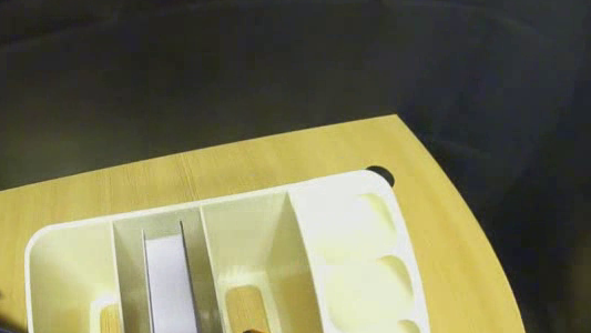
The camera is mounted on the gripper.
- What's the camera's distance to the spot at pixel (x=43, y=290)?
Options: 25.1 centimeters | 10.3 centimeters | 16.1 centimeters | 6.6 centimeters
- 25.1 centimeters
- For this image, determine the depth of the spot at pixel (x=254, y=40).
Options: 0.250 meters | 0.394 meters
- 0.394 meters
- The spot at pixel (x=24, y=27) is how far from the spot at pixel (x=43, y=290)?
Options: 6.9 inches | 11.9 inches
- 11.9 inches
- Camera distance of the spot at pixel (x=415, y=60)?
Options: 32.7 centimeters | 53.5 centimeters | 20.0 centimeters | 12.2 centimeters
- 53.5 centimeters
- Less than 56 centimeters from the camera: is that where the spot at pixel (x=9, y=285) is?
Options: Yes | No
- Yes
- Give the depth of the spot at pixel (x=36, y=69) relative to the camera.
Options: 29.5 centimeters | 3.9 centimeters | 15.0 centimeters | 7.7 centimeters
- 29.5 centimeters
